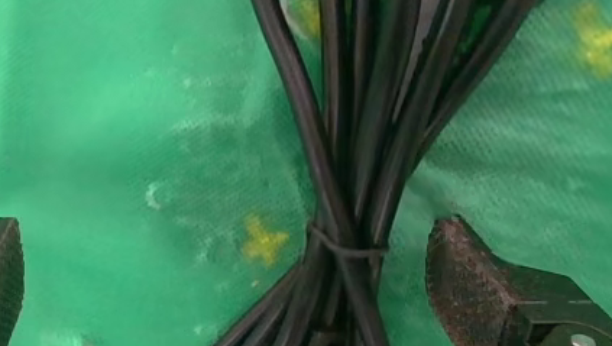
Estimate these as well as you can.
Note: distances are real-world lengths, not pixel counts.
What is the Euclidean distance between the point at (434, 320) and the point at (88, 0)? Straight-line distance, the point at (434, 320) to the point at (88, 0): 119 millimetres.
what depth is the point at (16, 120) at The point at (16, 120) appears at a camera distance of 167 millimetres.
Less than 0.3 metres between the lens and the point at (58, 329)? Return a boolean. true
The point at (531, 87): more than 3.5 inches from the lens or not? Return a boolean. true
